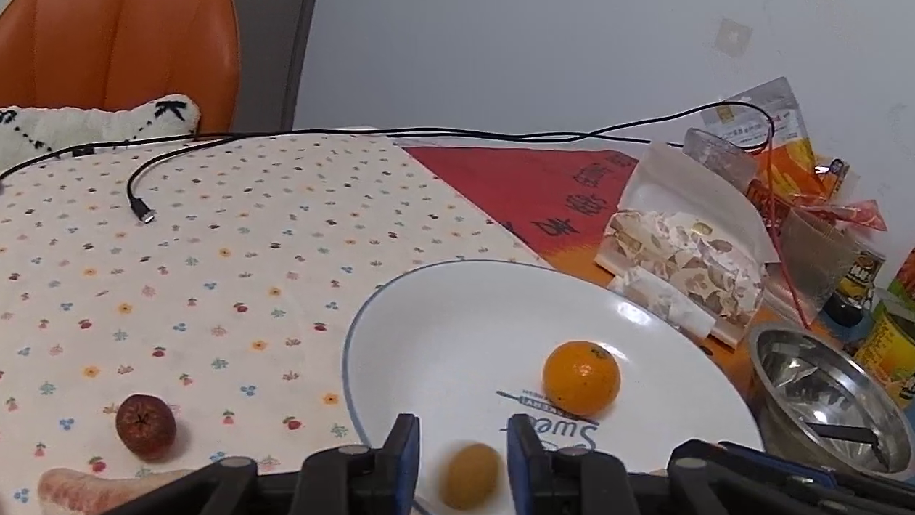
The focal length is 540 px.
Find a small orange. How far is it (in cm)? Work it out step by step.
Pixel: (583, 379)
Edge pixels: (546, 360), (616, 395)
Size in pixels = √((616 - 546)² + (395 - 360)²) = 78 px
Physical size ≈ 3.9 cm
Depth = focal length · physical size / size in pixels = 540 · 3.9 / 78 = 27.0 cm
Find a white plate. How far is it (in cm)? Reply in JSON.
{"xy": [454, 343], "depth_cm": 28.4}
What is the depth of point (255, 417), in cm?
22.3
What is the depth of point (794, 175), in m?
0.618
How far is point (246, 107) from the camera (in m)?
1.614
